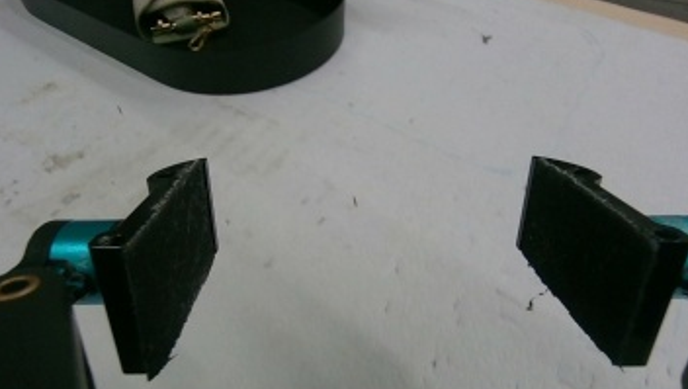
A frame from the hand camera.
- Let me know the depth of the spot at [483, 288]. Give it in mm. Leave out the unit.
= 180
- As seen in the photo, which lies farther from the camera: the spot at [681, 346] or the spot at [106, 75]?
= spot at [106, 75]
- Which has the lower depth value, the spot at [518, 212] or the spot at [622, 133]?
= spot at [518, 212]
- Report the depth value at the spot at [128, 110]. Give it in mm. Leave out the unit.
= 252
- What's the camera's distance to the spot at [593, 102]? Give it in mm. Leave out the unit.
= 264
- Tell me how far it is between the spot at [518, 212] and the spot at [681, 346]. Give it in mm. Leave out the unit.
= 80
